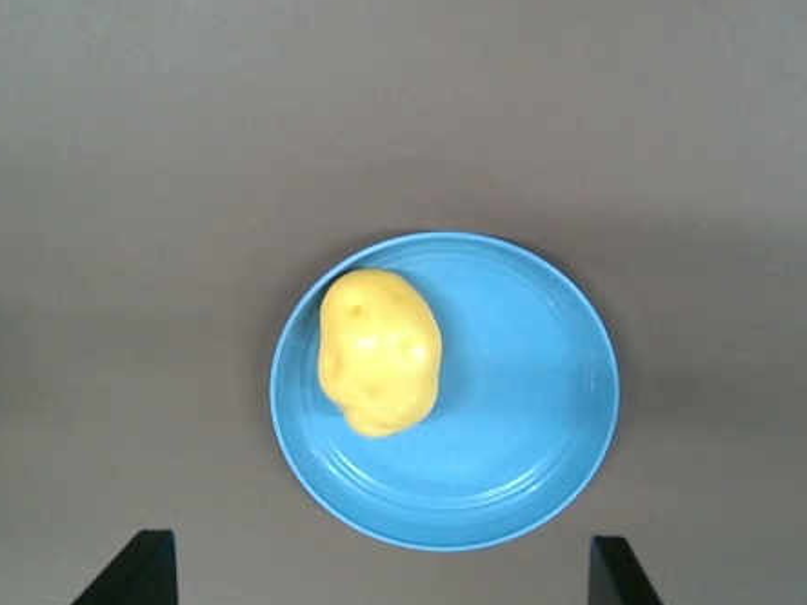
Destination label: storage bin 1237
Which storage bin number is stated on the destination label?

Bin 1237

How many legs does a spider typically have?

Eight legs

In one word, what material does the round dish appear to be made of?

Plastic

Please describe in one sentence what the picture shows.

A yellow, lumpy object resembling a potato rests on a round blue plate on a plain greyish surface, with two dark gripper tips visible at the bottom edge.

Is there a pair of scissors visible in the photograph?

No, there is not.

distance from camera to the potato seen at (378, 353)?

I'd say 0.365 meters.

